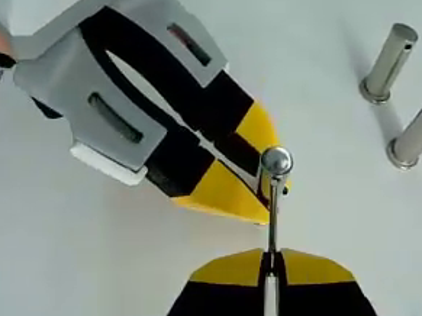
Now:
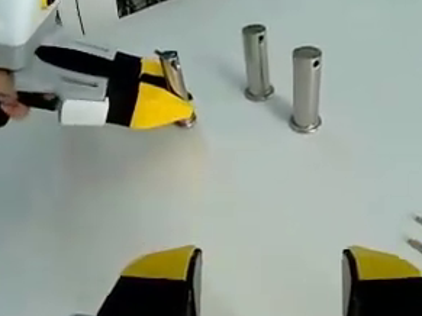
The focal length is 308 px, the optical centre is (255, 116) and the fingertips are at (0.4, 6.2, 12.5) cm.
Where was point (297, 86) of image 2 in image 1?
[418, 122]
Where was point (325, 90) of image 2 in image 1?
out of view
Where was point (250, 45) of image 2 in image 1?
[393, 45]
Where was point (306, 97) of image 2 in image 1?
[420, 138]
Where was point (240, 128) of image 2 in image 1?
[342, 126]
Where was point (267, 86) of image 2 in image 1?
[386, 91]
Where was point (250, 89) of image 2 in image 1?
[367, 82]
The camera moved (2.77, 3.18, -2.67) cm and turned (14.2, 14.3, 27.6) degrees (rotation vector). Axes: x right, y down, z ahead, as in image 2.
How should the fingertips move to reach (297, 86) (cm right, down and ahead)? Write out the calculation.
Same point in image 1: (418, 122)
Lens distortion: too large to triangulate
Depth by eye ~ 21.5 cm
Right of the camera = (x - centre x) * depth / focal length = (297 - 255) * 21.5 / 308 = 2.9 cm
Down from the camera = (y - centre y) * depth / focal length = (86 - 116) * 21.5 / 308 = -2.1 cm
Offset = (right, down, depth) - fingertips = (2.9, -2.1, 21.5) - (0.4, 6.2, 12.5) = (2.5, -8.3, 9.0) cm
If I closed now, would that point be between the fingertips? no
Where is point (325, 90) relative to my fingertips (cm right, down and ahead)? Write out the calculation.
Same point in image 1: out of view, so can't triangulate
Depth by eye ~ 27.5 cm
Right of the camera ~ 6.4 cm
Down from the camera ~ -2.3 cm
Offset = (right, down, depth) - fingertips = (6.4, -2.3, 27.5) - (0.4, 6.2, 12.5) = (6.0, -8.5, 15.0) cm
If I closed now, would that point be between the fingertips? no
